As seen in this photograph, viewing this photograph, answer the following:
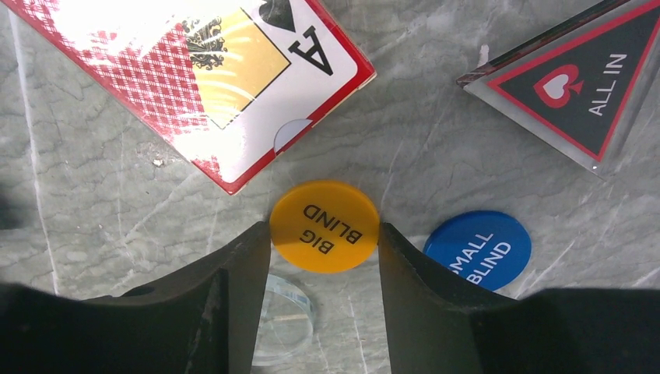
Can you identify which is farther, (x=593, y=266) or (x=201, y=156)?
(x=593, y=266)

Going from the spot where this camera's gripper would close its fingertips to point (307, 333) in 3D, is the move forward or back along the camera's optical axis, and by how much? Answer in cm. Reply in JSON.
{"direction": "forward", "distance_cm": 2.8}

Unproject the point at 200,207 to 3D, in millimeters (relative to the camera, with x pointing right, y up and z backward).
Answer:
(-59, -10, -147)

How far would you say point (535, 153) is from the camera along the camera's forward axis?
0.133 metres

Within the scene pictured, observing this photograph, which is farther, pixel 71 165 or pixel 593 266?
pixel 593 266

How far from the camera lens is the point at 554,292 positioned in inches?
1.30

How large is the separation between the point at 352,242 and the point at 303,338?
67mm

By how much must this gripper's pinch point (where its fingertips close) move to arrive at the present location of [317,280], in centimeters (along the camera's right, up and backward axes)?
(-0.3, -2.8, -1.9)

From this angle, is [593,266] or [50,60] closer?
[50,60]

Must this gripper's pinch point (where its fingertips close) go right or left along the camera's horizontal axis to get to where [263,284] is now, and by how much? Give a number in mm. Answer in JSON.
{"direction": "left", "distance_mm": 22}

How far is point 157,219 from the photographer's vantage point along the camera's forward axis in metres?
0.151

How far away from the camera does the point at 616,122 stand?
4.61 inches

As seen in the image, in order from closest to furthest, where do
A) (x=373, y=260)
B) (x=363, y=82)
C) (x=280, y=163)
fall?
(x=363, y=82) → (x=280, y=163) → (x=373, y=260)

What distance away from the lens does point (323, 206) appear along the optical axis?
0.466ft

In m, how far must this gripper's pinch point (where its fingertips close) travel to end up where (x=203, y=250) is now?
0.059

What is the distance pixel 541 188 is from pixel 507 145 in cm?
2.7

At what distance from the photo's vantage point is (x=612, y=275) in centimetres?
16.5

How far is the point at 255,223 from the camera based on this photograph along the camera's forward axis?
0.455 ft

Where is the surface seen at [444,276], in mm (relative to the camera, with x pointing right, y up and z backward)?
(27, -23, -85)

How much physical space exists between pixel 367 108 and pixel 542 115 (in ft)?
0.200

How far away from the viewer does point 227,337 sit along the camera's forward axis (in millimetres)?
87

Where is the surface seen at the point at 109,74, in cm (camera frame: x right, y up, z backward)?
(-6.7, 3.3, -9.8)

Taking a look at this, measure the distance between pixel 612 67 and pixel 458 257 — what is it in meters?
0.091

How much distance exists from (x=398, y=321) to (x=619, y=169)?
0.378ft

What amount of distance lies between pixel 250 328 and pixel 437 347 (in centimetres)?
7.1

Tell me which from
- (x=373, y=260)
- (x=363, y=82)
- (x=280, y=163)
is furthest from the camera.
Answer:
(x=373, y=260)

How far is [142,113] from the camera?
0.343 ft
